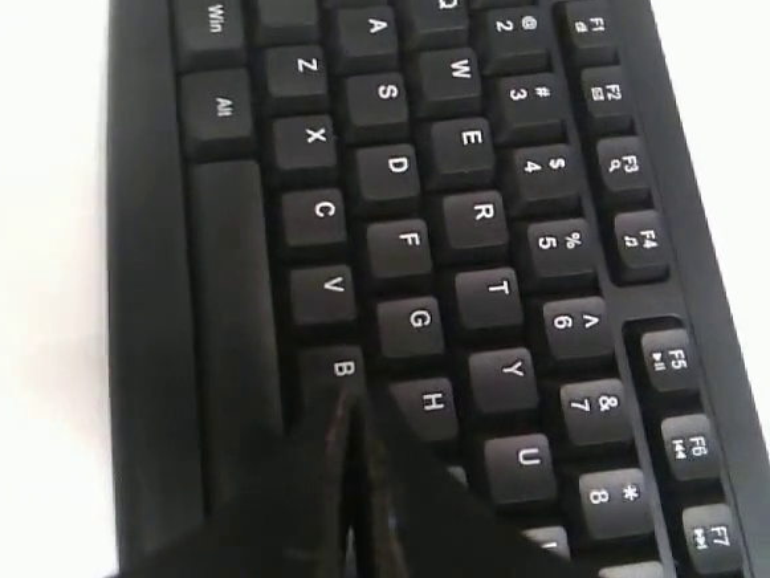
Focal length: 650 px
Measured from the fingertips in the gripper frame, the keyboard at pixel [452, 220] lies 24 mm right, 35 mm up and 48 mm forward.
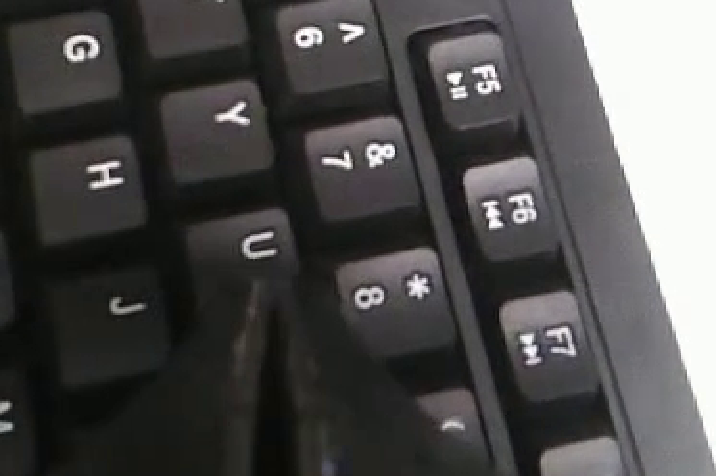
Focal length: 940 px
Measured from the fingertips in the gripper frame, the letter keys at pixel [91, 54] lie 25 mm left, 37 mm up and 28 mm forward.
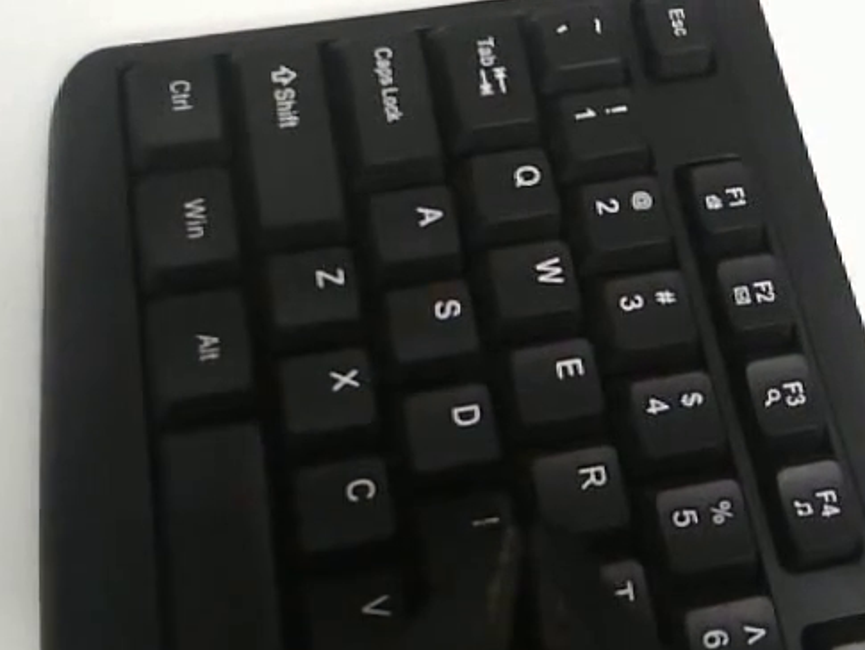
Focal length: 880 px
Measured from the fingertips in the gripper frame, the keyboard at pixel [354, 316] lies 28 mm left, 33 mm up and 43 mm forward.
